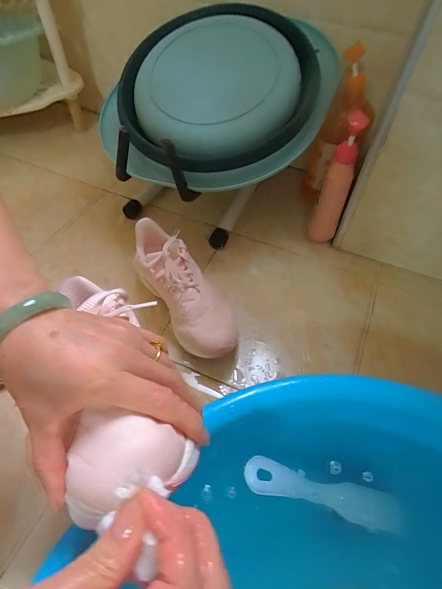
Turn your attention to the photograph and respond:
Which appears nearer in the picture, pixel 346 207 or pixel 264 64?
pixel 264 64

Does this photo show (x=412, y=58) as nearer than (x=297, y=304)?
Yes

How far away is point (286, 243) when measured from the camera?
0.662 m

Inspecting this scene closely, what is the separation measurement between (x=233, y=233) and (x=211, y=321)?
27.1 centimetres

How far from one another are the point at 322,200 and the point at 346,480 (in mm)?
455

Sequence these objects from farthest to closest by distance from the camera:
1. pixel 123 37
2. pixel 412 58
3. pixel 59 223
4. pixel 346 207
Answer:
pixel 123 37
pixel 59 223
pixel 346 207
pixel 412 58

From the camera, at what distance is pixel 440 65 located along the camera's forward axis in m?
0.401

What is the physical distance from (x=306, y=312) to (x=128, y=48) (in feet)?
2.405

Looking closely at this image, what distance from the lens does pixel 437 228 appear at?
1.786ft

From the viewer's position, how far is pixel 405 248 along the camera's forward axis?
59.0cm

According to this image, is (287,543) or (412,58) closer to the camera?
(287,543)

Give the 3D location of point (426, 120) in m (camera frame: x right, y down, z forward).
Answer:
(0.280, -0.237, 0.451)

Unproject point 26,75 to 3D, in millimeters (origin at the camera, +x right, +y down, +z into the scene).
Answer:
(-462, -521, 788)

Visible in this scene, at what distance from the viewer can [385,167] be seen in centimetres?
51.6

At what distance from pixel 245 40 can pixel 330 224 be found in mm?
340

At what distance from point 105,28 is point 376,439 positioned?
38.05 inches

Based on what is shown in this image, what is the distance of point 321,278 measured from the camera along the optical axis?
608 millimetres

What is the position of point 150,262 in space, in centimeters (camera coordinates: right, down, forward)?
(-10.4, -4.7, 48.7)

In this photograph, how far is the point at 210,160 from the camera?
1.681ft

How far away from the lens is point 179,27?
58.9 cm

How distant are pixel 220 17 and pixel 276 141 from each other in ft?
0.901

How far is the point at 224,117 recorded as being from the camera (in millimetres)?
509

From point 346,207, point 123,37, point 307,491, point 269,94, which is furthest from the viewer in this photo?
point 123,37
